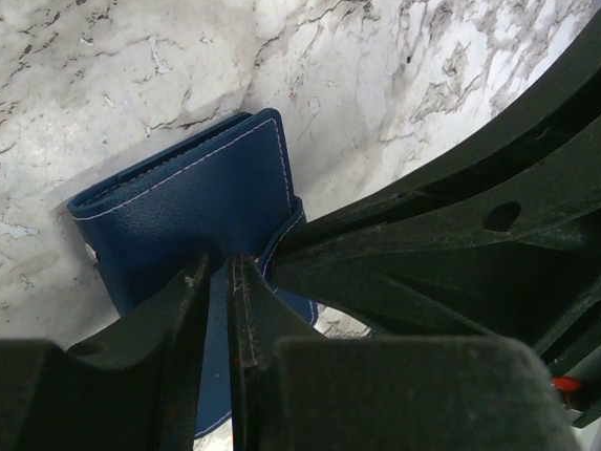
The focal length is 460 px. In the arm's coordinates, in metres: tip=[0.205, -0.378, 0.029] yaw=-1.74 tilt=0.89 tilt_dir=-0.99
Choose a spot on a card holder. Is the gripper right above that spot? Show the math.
Card holder: at (190, 205)
Going straight down, the gripper lands at: (182, 243)
Error right in the image: about -0.007 m
Error up in the image: about 0.020 m
Image right, in the arm's axes = (cos(yaw), sin(yaw)) = (cos(-1.74), sin(-1.74)) = (-0.168, -0.986)
Image up, in the arm's axes = (-sin(yaw), cos(yaw)) = (0.986, -0.168)
Move = error right * image right + error up * image up = -0.007 * (-0.168, -0.986) + 0.020 * (0.986, -0.168) = (0.021, 0.004) m
New position = tip + move = (0.205, -0.378) + (0.021, 0.004) = (0.226, -0.374) m
Length of the move = sqrt(0.021^2 + 0.004^2) = 0.021 m
Lined up (within 0.02 m)? 0.021 >= 0.02, so no
